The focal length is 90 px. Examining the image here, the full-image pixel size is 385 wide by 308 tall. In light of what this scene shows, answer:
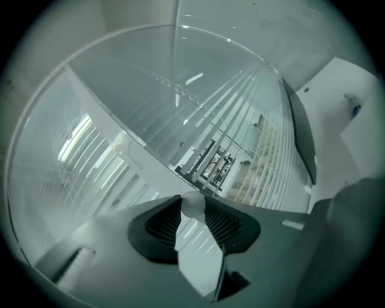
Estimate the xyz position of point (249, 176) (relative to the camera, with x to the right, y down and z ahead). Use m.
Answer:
(0.114, 0.048, 0.162)

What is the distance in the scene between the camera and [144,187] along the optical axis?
0.392 ft

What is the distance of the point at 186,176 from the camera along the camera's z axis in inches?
5.46

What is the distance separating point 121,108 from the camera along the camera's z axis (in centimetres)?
15.2

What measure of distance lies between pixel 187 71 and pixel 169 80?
7.5cm

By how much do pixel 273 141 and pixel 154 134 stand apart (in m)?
0.30

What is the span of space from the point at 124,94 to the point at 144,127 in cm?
11.6

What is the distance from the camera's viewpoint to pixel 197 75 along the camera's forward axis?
22.1 centimetres

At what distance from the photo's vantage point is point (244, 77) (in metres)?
0.28

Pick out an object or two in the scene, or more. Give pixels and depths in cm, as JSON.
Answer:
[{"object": "slats", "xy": [260, 134], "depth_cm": 20.3}]

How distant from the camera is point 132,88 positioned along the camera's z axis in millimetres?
171

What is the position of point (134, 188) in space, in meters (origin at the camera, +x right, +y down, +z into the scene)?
(-0.086, 0.053, 0.116)

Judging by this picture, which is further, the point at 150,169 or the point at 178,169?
the point at 178,169

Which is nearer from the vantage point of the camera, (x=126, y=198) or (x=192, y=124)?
(x=126, y=198)

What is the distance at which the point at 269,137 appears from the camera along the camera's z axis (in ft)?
0.68

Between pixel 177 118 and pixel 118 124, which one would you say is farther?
pixel 177 118

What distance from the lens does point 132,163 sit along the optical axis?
0.11 m

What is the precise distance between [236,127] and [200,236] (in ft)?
0.72
